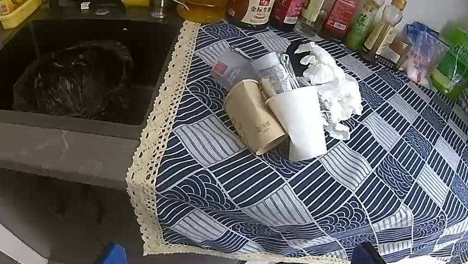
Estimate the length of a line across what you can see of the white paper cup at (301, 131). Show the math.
Actual size ≈ 9.1 cm
Opposite edges: (289, 90), (309, 158)
Apparent size = √((309 - 289)² + (158 - 90)²) = 71 px
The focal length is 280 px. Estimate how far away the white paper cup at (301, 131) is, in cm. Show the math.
Depth = focal length · actual size / apparent size = 280 · 9.1 / 71 = 35.9 cm
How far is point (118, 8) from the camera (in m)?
0.54
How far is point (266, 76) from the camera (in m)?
0.36
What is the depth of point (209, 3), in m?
0.53
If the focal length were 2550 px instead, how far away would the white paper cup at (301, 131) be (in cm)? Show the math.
Depth = focal length · actual size / apparent size = 2550 · 9.1 / 71 = 326.8 cm
